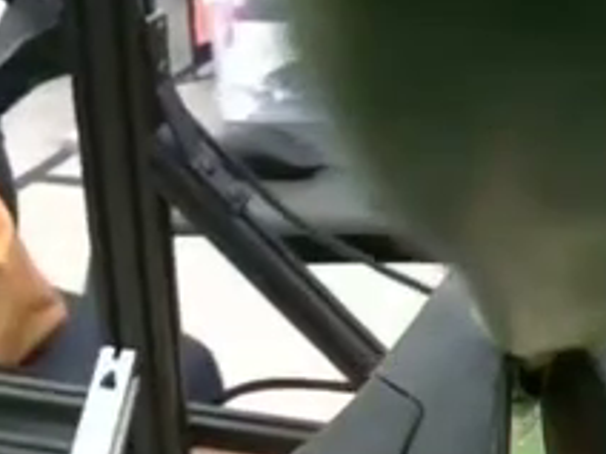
Could you estimate how far pixel [127, 358] is from the camera?
(A) 54 cm
(B) 93 cm
=> A
What depth would a depth sensor at the camera report for pixel [118, 318]?
(A) 6 cm
(B) 12 cm
(C) 53 cm
(D) 25 cm
=> C
What distance is pixel [164, 352] from the camera at?
(A) 54 cm
(B) 116 cm
=> A
Tell me how far into the scene pixel [167, 121] sits, measured from the camera.
(A) 88 cm
(B) 47 cm
=> B
How far into the scene is pixel [164, 378], counting from the camera?
(A) 33 cm
(B) 93 cm
(C) 55 cm
=> C
